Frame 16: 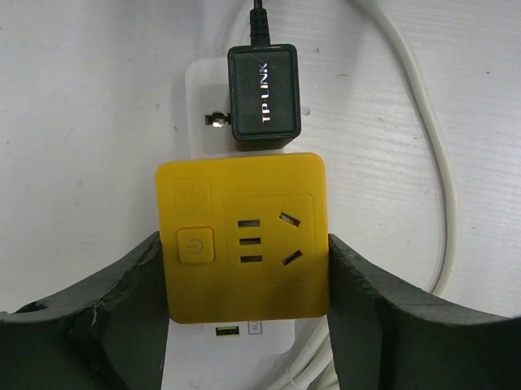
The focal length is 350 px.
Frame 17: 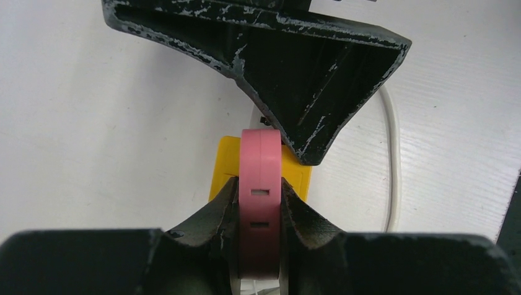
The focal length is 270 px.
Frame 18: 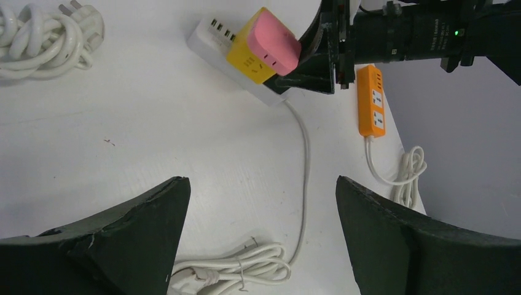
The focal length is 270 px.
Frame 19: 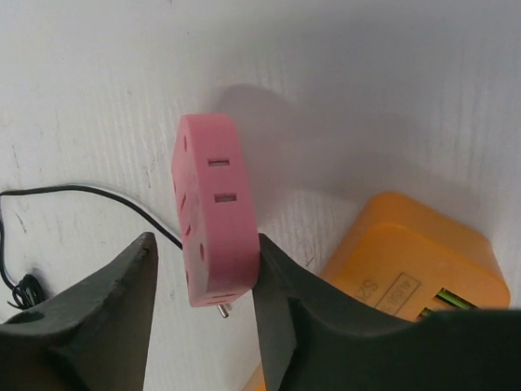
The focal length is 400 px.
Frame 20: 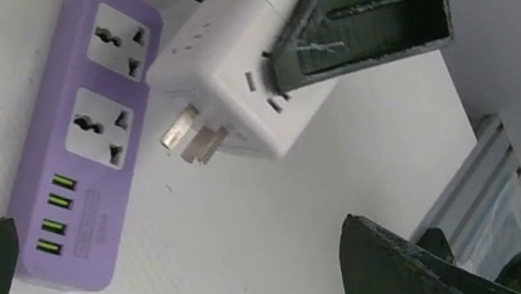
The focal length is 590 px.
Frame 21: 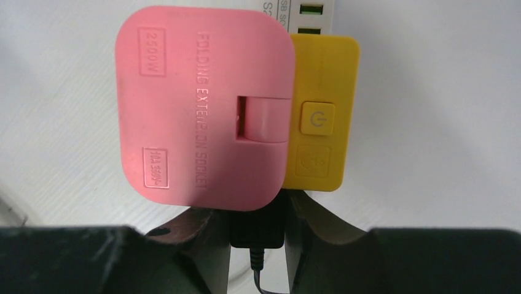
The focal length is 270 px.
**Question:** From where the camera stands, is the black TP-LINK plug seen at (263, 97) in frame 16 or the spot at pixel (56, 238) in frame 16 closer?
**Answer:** The black TP-LINK plug seen at (263, 97) in frame 16.

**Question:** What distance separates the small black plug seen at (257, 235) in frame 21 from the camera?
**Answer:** 0.124 metres.

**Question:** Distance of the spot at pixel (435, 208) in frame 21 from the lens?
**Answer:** 0.190 metres.

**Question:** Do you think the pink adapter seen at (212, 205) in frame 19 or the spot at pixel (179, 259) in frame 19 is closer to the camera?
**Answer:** The pink adapter seen at (212, 205) in frame 19.

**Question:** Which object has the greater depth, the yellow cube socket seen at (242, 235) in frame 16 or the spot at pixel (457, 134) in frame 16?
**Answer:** The spot at pixel (457, 134) in frame 16.

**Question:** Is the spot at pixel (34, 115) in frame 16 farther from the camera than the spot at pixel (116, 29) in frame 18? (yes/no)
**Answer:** No.

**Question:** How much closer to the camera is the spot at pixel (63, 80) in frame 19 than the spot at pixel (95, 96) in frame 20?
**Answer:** 0.119 metres.

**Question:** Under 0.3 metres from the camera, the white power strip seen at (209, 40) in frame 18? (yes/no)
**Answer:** No.

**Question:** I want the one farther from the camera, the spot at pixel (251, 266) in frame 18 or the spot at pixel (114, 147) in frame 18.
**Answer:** The spot at pixel (251, 266) in frame 18.

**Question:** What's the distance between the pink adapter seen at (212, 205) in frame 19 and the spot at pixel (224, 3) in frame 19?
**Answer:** 0.085 metres.

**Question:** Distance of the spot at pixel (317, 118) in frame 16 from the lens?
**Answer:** 0.211 metres.

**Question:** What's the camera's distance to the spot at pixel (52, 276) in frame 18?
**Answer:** 0.056 metres.

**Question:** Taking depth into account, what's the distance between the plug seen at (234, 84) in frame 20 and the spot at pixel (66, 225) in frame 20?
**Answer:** 0.110 metres.

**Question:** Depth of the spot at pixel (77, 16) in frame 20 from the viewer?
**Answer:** 0.308 metres.

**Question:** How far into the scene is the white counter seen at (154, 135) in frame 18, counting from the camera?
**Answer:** 0.314 metres.

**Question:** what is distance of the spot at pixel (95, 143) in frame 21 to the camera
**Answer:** 0.209 metres.

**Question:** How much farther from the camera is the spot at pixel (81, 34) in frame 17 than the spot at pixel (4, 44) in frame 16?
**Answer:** 0.079 metres.

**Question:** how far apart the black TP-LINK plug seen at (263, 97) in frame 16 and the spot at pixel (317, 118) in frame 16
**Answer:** 0.088 metres.

